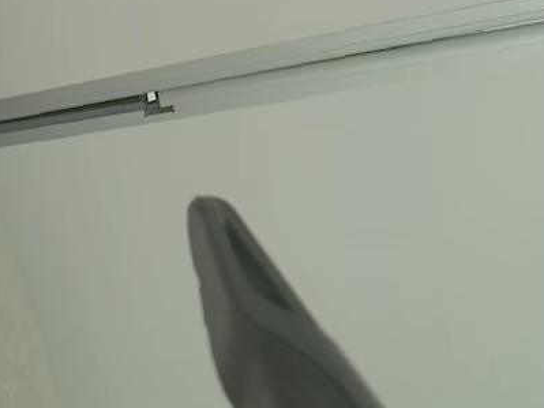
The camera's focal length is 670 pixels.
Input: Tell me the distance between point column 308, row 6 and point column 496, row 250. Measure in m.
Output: 0.418
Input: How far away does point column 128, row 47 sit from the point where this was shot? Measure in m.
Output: 0.726
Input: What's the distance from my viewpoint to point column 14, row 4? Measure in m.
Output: 0.676
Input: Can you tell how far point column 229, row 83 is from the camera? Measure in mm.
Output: 776
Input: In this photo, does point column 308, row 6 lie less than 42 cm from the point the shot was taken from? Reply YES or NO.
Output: NO
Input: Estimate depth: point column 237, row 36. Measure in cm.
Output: 74.2
